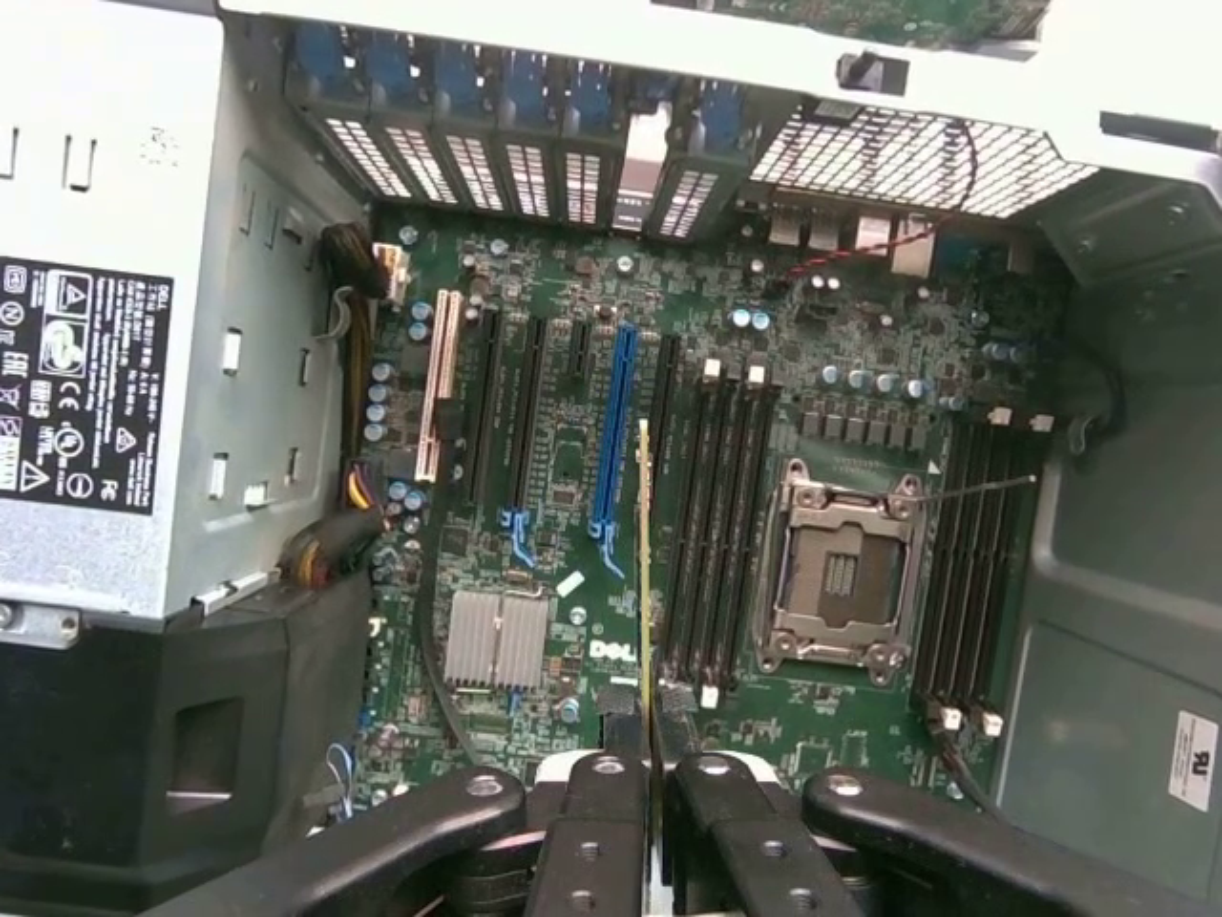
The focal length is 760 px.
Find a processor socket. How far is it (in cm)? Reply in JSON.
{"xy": [842, 549], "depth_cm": 35.6}
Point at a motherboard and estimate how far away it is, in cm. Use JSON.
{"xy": [812, 425], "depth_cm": 35.2}
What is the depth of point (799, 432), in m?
0.355
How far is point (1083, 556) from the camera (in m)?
0.332
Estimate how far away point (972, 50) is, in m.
0.335
